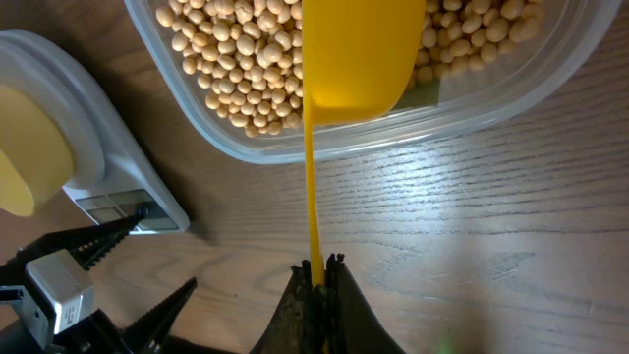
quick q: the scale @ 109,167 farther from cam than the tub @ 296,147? Yes.
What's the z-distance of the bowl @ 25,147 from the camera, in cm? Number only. 24.0
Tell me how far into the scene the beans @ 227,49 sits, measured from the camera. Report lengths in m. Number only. 0.139
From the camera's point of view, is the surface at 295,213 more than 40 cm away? No.
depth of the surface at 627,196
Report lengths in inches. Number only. 6.5
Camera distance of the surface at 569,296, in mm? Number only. 209
